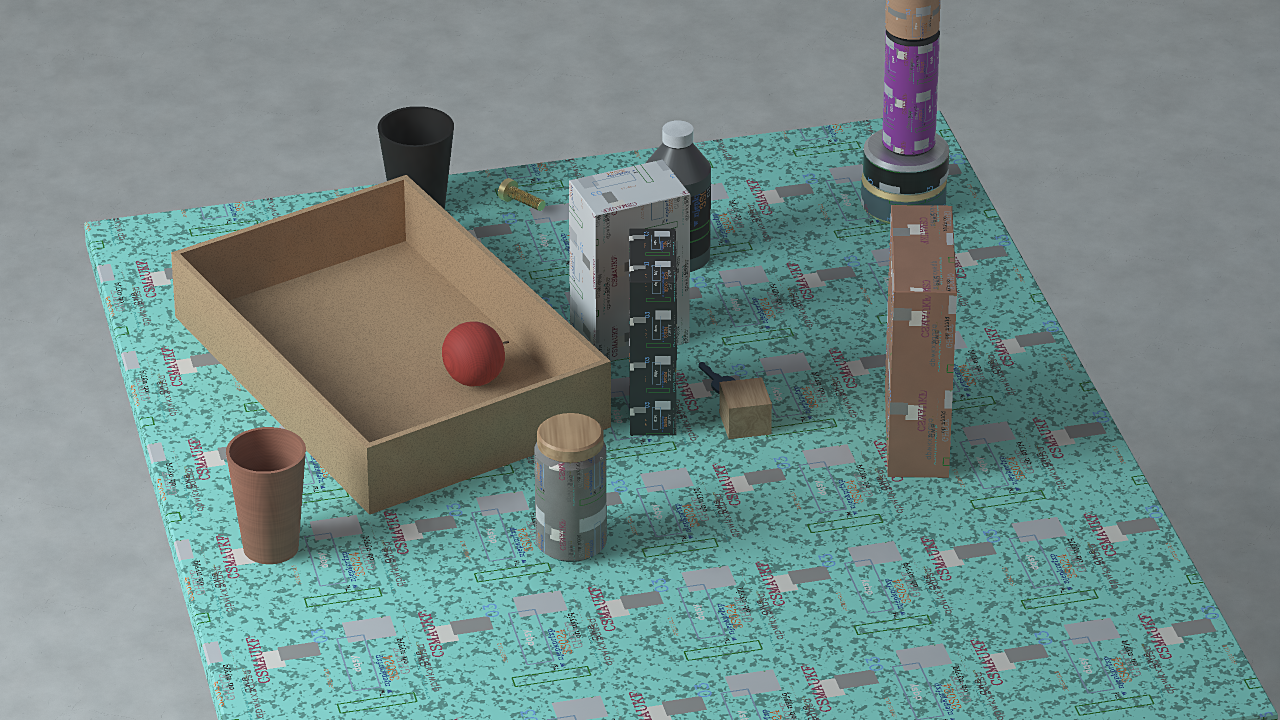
Operator: I'd like the distance from the camera to the box at [608, 248]. In m, please. Answer in JSON.
Robot: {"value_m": 4.65}
Operator: Estimate the true distance between the surface at [934, 456] and the block at [745, 408]. In m, please. Answer in JSON.
Robot: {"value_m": 0.18}
Operator: What is the distance between the camera and the cup at [268, 491] (m)? Answer in JSON.
Robot: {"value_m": 4.41}
Operator: Which is nearer in depth, the surface at [330, 129] or the block at [745, 408]? Answer in JSON.
Robot: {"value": "block at [745, 408]"}
Operator: What's the depth of the surface at [401, 217] in this frame (m)? Answer in JSON.
Robot: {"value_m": 4.88}
Operator: How far into the scene is the surface at [1031, 133], counting from the camera (m)? Answer in JSON.
Robot: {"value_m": 6.44}
Operator: The surface at [934, 456] or the surface at [521, 36], farther from camera? Answer in JSON.
Robot: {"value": "surface at [521, 36]"}
